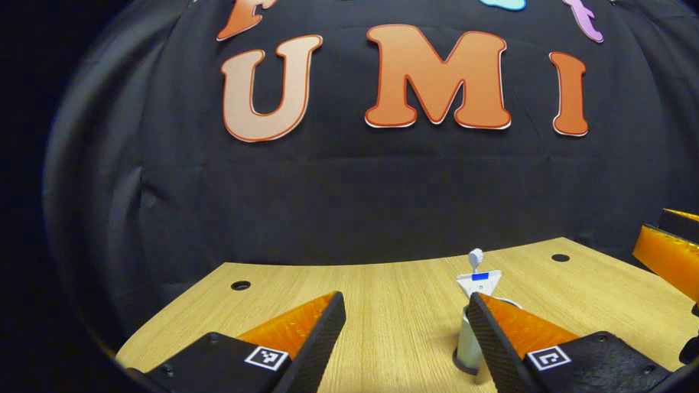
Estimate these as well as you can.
- i need the depth for the cup @ (469,348)
Say it as you would aloud.
- twenty-six centimetres
- i need the depth for the toothpaste tube @ (479,283)
Say it as you would aloud.
- twenty-seven centimetres
- i need the depth for point (264,53)
Say it as you would aloud.
- fifty-four centimetres
- i need the depth for point (384,144)
Say it as you would aloud.
- fifty-eight centimetres
- i need the depth for point (564,100)
Say it as you would aloud.
- forty-seven centimetres
- i need the depth for point (309,261)
Say it as you would aloud.
- sixty-eight centimetres
